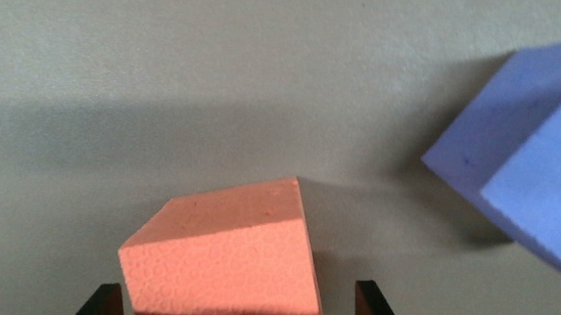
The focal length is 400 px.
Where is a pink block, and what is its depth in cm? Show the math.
Position in the image: (219, 268)
Edges: (135, 312), (314, 281)
Size in the image = sqrt((314 - 135)^2 + (312 - 281)^2) = 182 px
Physical size: about 5.7 cm
Distance from the camera = focal length * physical size / size in the image = 400 * 5.7 / 182 = 12.5 cm
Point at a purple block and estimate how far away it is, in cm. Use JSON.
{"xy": [514, 153], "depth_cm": 11.4}
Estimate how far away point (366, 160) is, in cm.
17.4
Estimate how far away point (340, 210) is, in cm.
17.8
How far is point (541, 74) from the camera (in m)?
0.133
